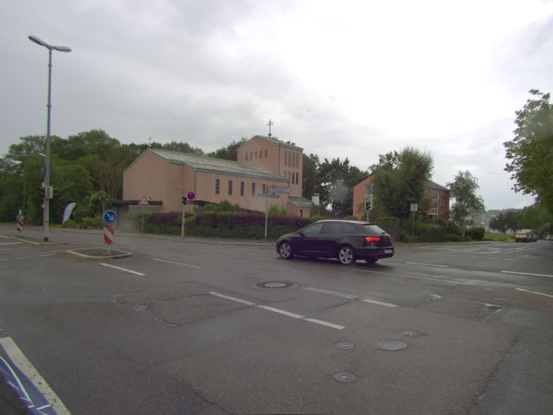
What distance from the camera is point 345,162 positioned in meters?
74.0

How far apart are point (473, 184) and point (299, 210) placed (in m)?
29.4

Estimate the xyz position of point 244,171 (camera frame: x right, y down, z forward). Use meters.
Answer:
(-5.85, -6.62, 64.46)

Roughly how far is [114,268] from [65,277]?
3.96 ft

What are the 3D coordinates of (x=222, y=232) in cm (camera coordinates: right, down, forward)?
(-381, 173, 2450)

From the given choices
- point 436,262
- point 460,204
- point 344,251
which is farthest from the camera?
point 460,204

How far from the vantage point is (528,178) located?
22.6 m

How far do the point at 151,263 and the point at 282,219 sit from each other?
12.2 m

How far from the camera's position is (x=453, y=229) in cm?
4328

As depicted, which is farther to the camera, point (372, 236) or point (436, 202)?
point (436, 202)

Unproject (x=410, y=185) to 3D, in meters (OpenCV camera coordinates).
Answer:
(12.07, -1.91, 30.64)

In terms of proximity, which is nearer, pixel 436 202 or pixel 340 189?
pixel 436 202

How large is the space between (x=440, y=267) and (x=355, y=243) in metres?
3.15

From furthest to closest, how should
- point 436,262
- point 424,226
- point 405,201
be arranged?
1. point 424,226
2. point 405,201
3. point 436,262

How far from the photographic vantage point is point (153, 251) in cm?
1600

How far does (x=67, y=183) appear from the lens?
61.7 meters

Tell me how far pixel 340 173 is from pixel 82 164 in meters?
54.1

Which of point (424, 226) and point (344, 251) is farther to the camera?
point (424, 226)

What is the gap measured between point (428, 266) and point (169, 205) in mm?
44924

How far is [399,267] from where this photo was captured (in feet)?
36.4

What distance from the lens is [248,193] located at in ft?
192

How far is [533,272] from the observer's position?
10106 millimetres

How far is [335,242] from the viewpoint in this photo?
36.6 feet
